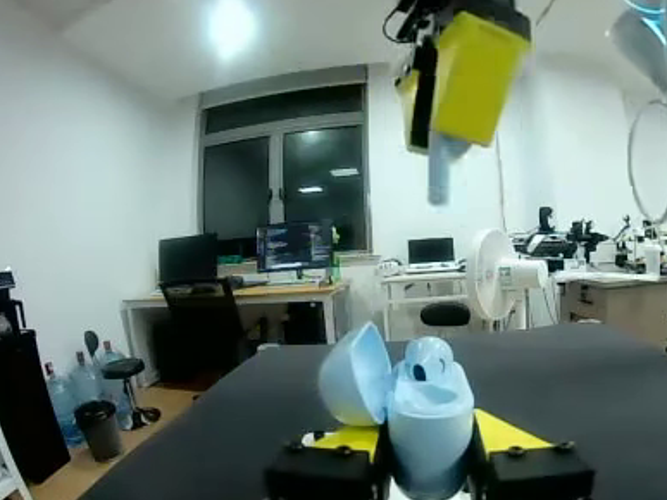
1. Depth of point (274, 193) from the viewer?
316 cm.
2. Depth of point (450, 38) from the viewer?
Close to 9 cm.
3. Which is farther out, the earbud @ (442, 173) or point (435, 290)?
Probably point (435, 290).
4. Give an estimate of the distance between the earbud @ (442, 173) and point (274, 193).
It comes to 313 cm.
